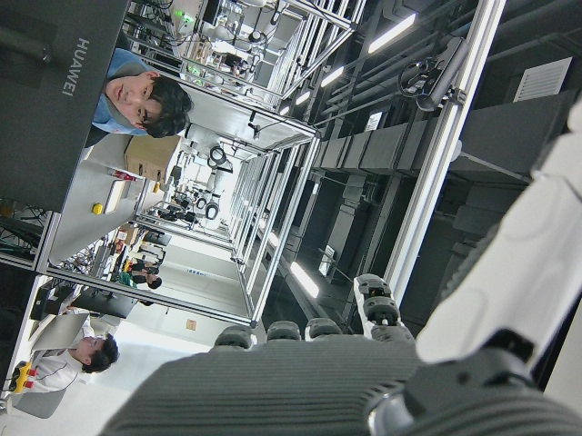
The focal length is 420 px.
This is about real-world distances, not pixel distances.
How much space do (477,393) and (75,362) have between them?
9.933ft

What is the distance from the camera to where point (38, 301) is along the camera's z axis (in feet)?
7.017

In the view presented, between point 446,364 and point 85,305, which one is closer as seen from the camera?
point 446,364

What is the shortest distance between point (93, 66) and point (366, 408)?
84.7 centimetres

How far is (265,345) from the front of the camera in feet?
0.347

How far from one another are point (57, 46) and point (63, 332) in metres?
2.147

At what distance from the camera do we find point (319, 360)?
0.094 metres

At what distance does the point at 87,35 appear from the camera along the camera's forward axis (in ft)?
2.508

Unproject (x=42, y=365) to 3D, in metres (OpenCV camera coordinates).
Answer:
(-1.440, 0.835, 2.421)

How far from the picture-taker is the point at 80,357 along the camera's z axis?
101.93 inches

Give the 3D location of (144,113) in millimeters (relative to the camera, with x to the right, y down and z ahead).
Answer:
(-421, -305, 1200)

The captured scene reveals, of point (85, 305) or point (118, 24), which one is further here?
point (85, 305)

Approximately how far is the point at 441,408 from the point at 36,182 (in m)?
0.872

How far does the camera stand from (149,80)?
118.0cm

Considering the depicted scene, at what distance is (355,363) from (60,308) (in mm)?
2520

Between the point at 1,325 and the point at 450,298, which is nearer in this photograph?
the point at 450,298

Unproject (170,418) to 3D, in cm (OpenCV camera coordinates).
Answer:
(-2.3, 3.8, 8.1)

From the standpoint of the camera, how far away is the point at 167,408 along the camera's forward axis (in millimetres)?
82

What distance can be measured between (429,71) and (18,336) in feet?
7.604

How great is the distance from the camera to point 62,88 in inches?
30.19

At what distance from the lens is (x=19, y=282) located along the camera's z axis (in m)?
2.098

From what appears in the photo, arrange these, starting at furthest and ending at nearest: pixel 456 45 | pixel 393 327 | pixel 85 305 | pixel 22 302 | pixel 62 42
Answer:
pixel 85 305
pixel 22 302
pixel 62 42
pixel 456 45
pixel 393 327

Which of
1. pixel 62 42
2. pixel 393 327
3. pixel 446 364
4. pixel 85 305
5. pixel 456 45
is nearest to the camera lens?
pixel 446 364
